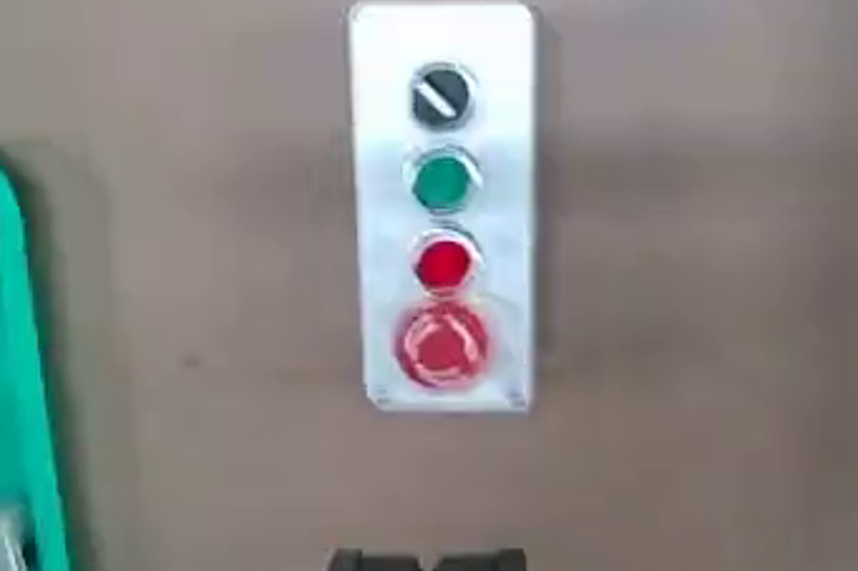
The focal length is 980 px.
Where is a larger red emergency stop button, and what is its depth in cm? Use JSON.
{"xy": [441, 338], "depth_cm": 40.2}
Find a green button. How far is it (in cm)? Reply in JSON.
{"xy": [446, 174], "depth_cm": 38.5}
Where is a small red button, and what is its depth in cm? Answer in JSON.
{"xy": [446, 260], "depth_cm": 39.4}
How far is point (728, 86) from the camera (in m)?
0.446
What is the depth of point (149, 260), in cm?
48.1
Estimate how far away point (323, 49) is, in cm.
44.8
